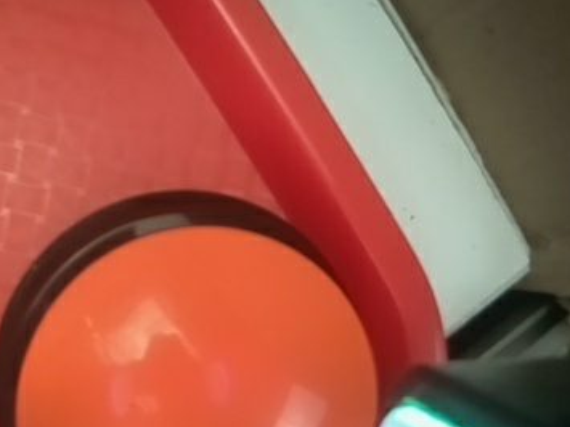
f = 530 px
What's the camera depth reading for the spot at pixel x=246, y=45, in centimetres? 11.8 cm.
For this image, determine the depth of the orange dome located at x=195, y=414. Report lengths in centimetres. 9.4 cm.
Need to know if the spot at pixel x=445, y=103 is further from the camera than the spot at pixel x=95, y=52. Yes.
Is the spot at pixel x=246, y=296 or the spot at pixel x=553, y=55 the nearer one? The spot at pixel x=246, y=296.
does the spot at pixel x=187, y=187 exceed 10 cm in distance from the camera Yes.
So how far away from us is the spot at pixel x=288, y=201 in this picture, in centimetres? 13.6 cm.
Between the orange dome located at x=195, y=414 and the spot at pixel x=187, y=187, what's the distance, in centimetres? 5.8 cm.
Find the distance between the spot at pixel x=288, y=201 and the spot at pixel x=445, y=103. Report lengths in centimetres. 5.9 cm.
